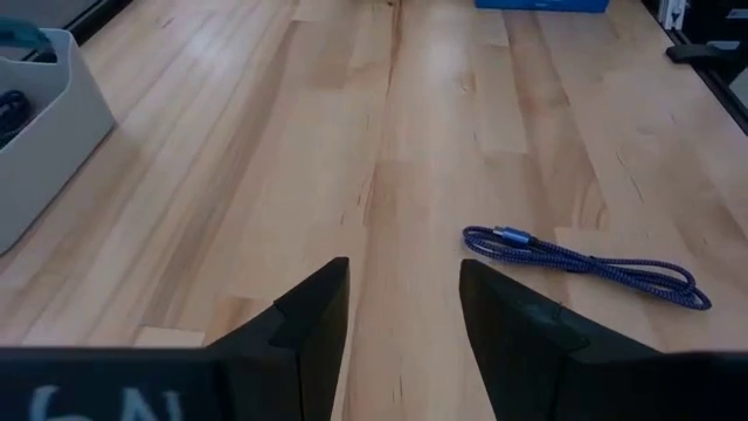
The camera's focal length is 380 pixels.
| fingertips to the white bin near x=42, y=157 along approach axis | 19.7 cm. |
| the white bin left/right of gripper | Left. |
